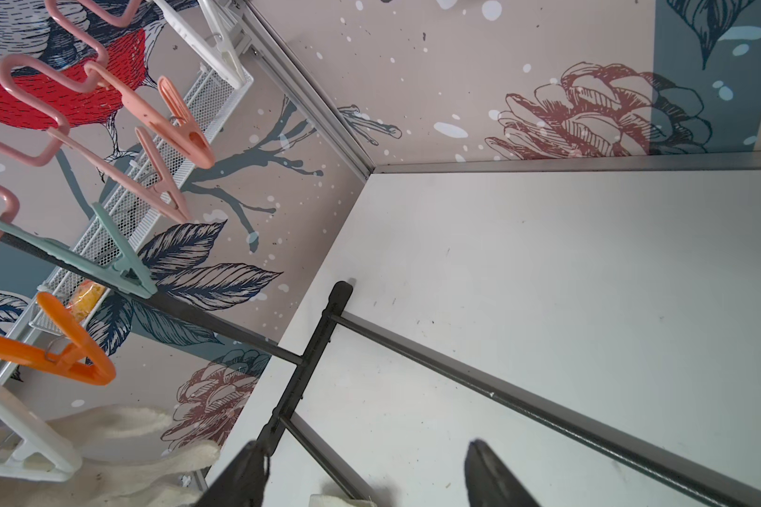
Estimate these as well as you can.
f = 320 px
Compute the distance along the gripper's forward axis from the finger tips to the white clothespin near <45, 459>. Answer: 5.1 centimetres
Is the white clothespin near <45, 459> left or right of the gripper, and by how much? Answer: 17.8 centimetres to the left
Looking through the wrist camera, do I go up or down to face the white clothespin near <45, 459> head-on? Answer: down
